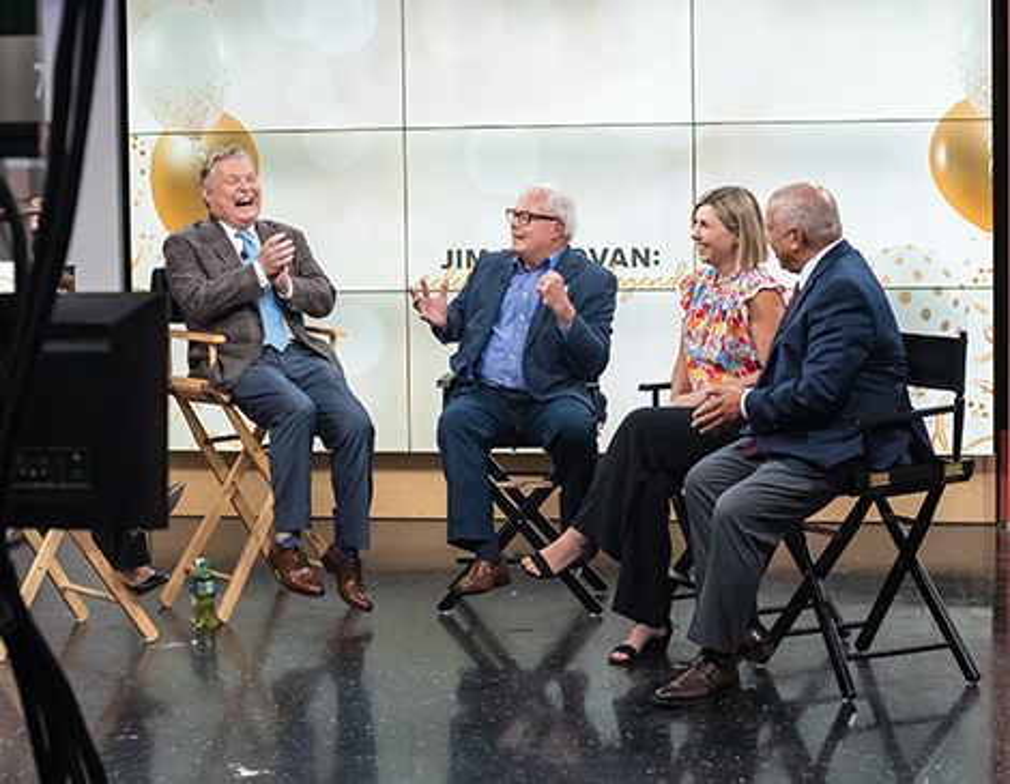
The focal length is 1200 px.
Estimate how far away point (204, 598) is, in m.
3.816
